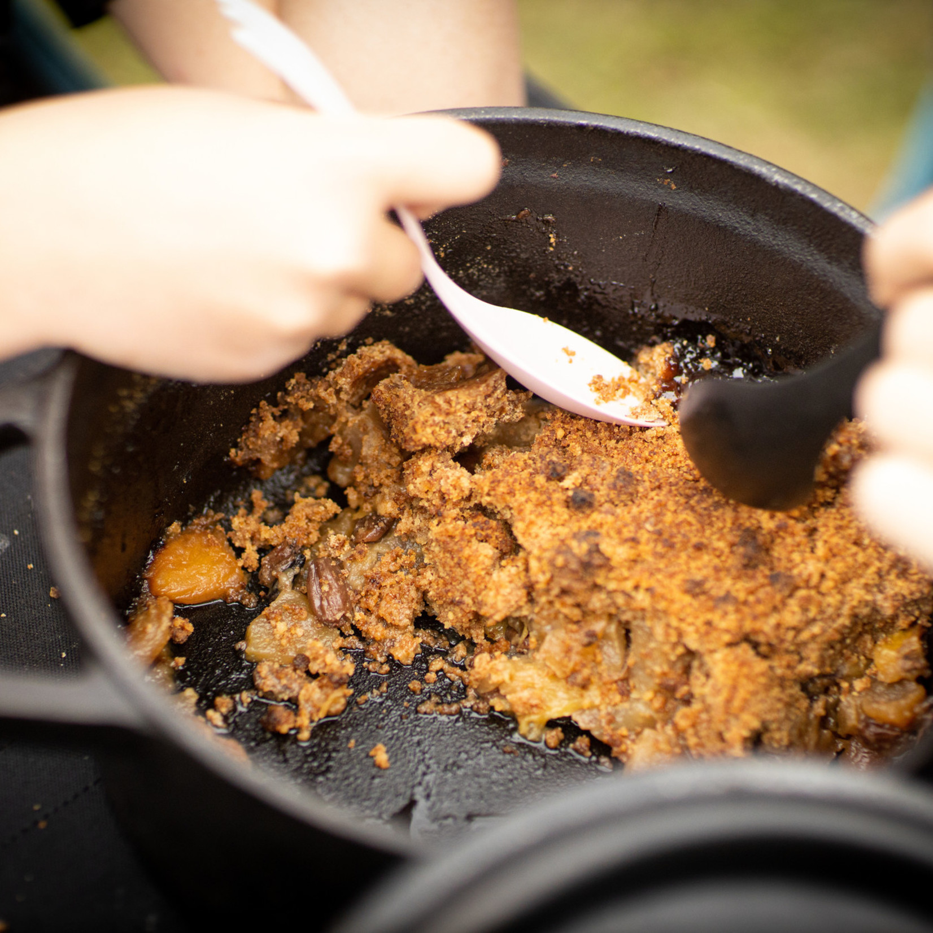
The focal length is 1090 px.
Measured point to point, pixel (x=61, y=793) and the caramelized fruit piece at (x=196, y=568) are 8 centimetres apart.
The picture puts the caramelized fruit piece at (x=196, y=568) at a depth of 36 centimetres.
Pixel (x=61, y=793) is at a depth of 33 centimetres.
